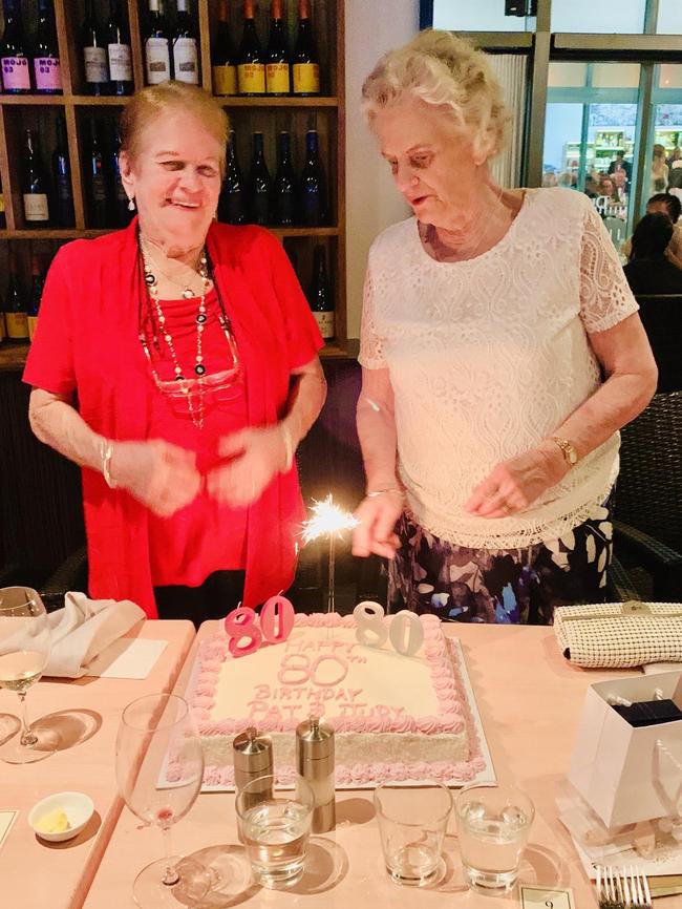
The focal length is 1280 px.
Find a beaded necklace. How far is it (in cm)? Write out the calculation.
Location: (179, 379)
Opposite edges: (140, 234), (200, 427)
Apparent size = sqrt((200 - 140)^2 + (427 - 234)^2) = 202 px
Physical size ≈ 32.4 cm
Depth = focal length * physical size / apparent size = 1280 * 32.4 / 202 = 205.3 cm
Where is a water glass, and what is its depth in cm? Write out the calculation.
Location: (492, 834)
Opposite edges: (491, 893), (493, 783)
Apparent size = sqrt((493 - 491)^2 + (893 - 783)^2) = 110 px
Physical size ≈ 11.3 cm
Depth = focal length * physical size / apparent size = 1280 * 11.3 / 110 = 131.5 cm
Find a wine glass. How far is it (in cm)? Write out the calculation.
Location: (163, 790)
Opposite edges: (154, 694), (171, 906)
Apparent size = sqrt((171 - 154)^2 + (906 - 694)^2) = 213 px
Physical size ≈ 21.8 cm
Depth = focal length * physical size / apparent size = 1280 * 21.8 / 213 = 131.0 cm
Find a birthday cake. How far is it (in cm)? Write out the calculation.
Location: (347, 697)
Opposite edges: (194, 689), (469, 716)
Apparent size = sqrt((469 - 194)^2 + (716 - 689)^2) = 276 px
Physical size ≈ 32.6 cm
Depth = focal length * physical size / apparent size = 1280 * 32.6 / 276 = 151.2 cm
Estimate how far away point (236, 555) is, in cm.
216.8
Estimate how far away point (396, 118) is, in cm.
176.7
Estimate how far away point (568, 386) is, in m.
1.83
